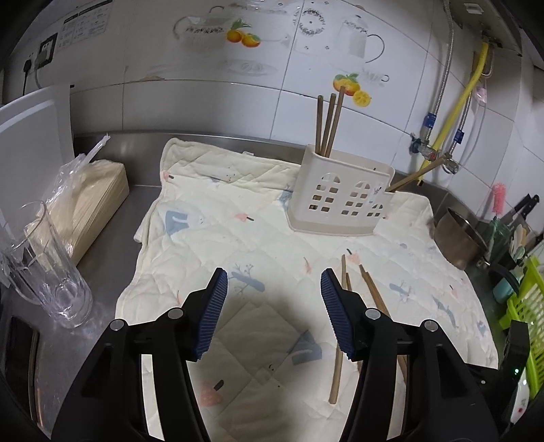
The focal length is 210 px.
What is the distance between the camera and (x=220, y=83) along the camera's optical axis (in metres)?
0.326

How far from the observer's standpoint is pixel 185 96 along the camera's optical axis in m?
0.329

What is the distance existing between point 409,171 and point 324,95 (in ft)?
1.124

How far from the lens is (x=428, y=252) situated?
40.9 centimetres

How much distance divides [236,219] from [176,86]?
0.947 ft

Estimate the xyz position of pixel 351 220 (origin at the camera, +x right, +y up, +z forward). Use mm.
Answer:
(143, -1, 372)

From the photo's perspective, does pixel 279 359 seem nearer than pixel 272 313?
Yes

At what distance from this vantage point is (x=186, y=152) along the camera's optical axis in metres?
0.352

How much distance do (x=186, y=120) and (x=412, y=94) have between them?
52.9 centimetres

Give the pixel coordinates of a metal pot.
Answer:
[458, 238]

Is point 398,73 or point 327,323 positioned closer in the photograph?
point 327,323

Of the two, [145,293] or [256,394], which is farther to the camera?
[145,293]

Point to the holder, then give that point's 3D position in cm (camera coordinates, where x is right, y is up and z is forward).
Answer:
(339,197), at (10.9, 3.7, 33.6)

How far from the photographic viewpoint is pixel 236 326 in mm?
209

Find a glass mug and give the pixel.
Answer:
(44, 264)

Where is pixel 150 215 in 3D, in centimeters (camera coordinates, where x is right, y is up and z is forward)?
(-19.0, 0.6, 28.2)

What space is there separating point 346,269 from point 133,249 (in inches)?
13.29

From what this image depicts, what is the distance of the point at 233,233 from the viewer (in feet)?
1.078

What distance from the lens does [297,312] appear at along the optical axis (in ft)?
0.793

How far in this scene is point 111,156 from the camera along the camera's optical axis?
33.8cm

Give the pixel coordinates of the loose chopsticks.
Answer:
(338, 369)
